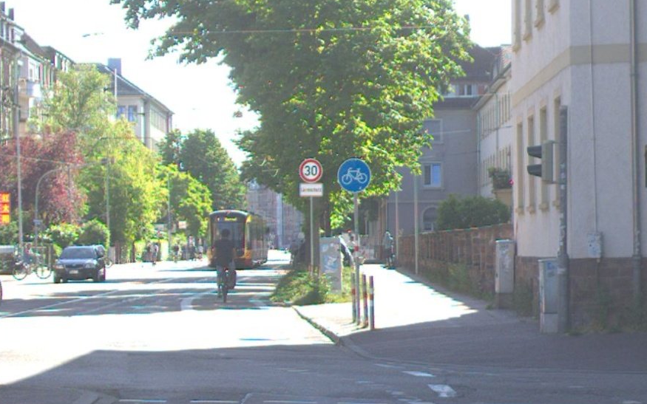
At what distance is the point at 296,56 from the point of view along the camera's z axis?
70.2m

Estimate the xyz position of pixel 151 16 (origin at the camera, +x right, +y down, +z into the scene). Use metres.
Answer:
(-4.99, -5.36, 74.05)

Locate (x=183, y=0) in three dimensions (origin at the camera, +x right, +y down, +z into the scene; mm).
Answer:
(-4154, -5934, 75249)

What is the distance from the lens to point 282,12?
66313mm

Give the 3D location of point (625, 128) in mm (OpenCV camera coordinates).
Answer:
(4335, -1056, 36294)

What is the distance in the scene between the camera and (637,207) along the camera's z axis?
36234mm

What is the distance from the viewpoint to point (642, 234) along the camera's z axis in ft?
119

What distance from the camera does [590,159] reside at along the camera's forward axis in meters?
36.7

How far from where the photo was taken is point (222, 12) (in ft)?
245

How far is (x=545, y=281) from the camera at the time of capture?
44.2 m

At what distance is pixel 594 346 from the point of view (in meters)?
34.5

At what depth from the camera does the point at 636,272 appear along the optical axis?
119ft
